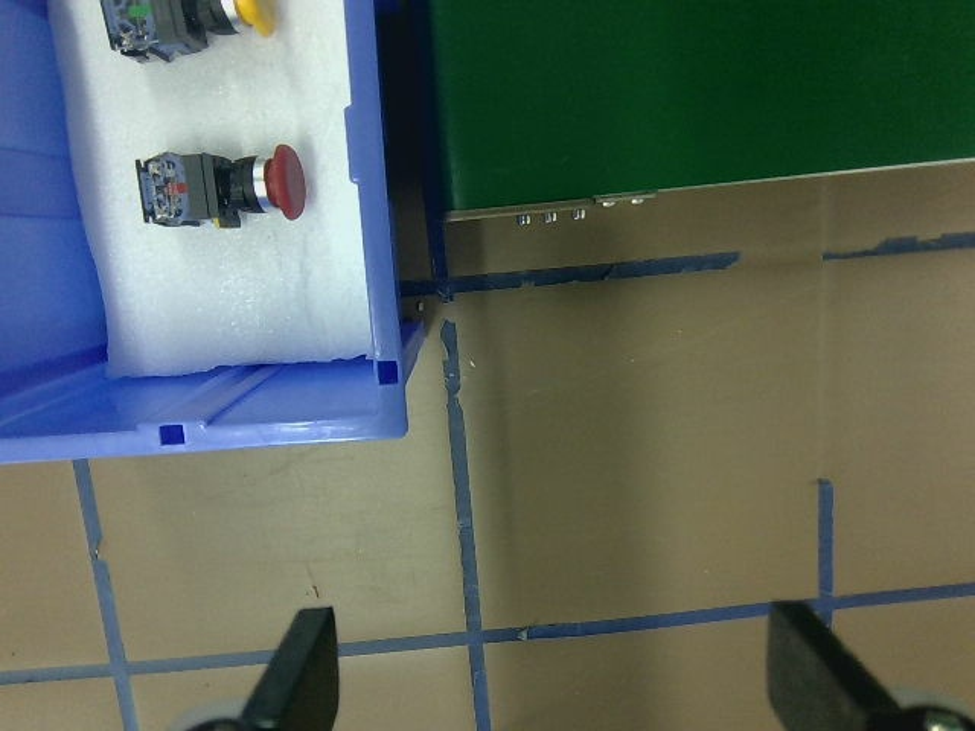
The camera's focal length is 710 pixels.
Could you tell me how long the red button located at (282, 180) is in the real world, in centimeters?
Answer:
Roughly 3.6cm at its longest.
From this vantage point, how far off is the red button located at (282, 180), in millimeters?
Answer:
Looks like 362mm.
